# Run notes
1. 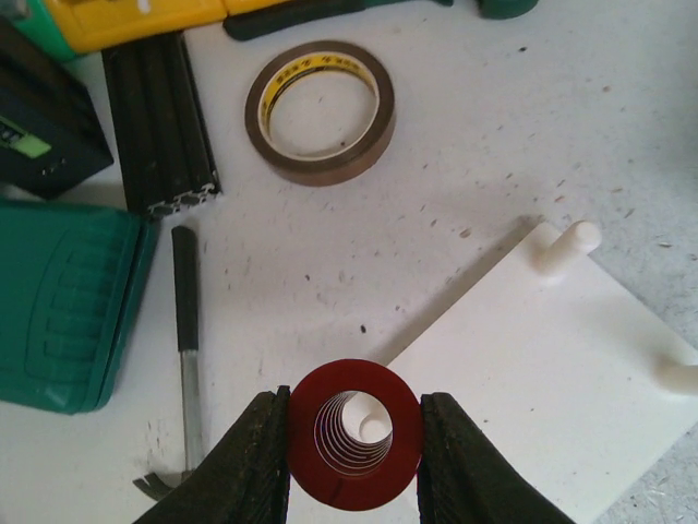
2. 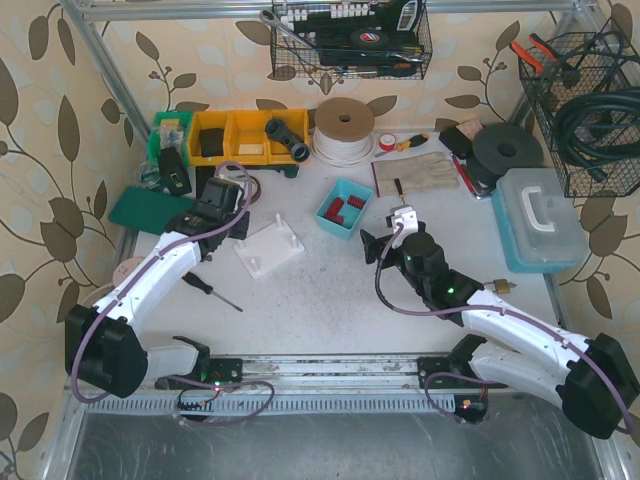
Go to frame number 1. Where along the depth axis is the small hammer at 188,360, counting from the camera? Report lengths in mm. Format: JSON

{"result_mm": 253}

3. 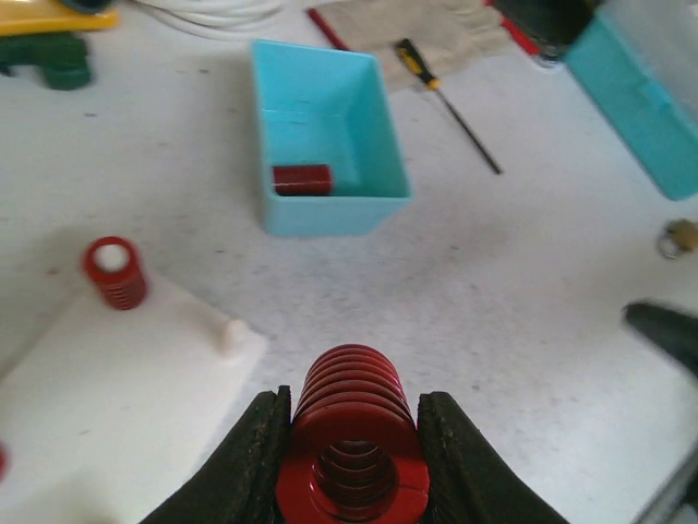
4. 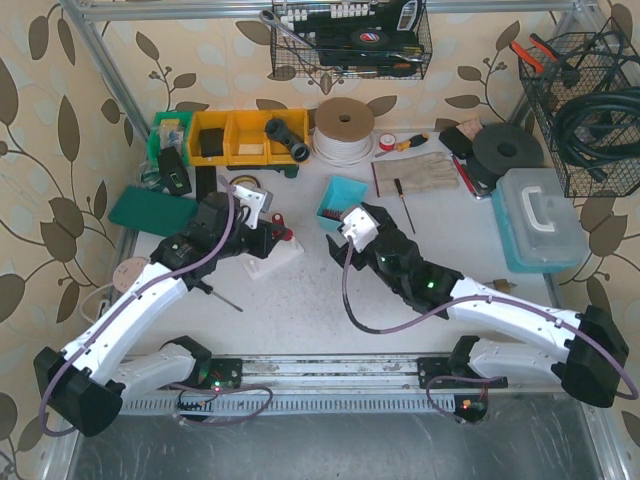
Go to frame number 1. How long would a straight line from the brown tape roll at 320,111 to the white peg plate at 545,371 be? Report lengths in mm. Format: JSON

{"result_mm": 217}

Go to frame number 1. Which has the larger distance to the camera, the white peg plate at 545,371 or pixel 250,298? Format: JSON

{"result": "pixel 250,298"}

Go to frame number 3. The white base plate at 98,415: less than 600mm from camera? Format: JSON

{"result": true}

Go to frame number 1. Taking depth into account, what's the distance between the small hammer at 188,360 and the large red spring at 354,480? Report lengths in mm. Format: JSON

{"result_mm": 194}

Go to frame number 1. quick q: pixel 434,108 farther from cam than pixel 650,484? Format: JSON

{"result": true}

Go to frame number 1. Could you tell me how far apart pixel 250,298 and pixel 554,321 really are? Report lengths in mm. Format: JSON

{"result_mm": 179}

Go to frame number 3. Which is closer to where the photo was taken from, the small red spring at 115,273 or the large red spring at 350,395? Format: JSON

{"result": "large red spring"}

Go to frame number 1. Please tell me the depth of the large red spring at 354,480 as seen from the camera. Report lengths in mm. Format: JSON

{"result_mm": 88}

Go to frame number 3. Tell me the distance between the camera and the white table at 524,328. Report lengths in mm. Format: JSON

{"result_mm": 392}

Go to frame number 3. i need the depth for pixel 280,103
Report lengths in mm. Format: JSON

{"result_mm": 386}

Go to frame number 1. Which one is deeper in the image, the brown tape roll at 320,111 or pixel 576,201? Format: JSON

{"result": "brown tape roll at 320,111"}

